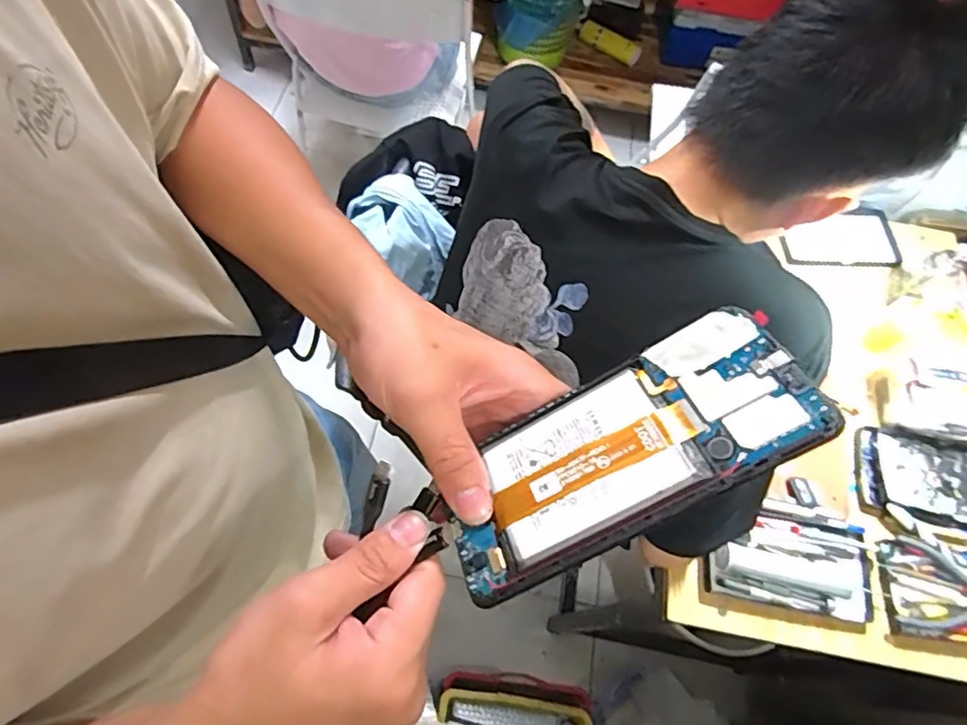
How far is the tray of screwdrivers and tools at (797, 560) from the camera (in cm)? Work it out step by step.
Edge pixels: (706, 557), (870, 593)
Actual span parallel to the image plane ≈ 19.9 cm
Apparent span = √((870 − 706)² + (593 − 557)²) = 168 px
Focal length ≈ 590 px
Distance = focal length × actual span / apparent span = 590 × 19.9 / 168 = 69.9 cm
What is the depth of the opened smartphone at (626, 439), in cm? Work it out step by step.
Edge pixels: (455, 539), (799, 365)
Actual span parallel to the image plane ≈ 16.4 cm
Apparent span = √((799 − 455)² + (539 − 365)²) = 386 px
Distance = focal length × actual span / apparent span = 590 × 16.4 / 386 = 25.1 cm
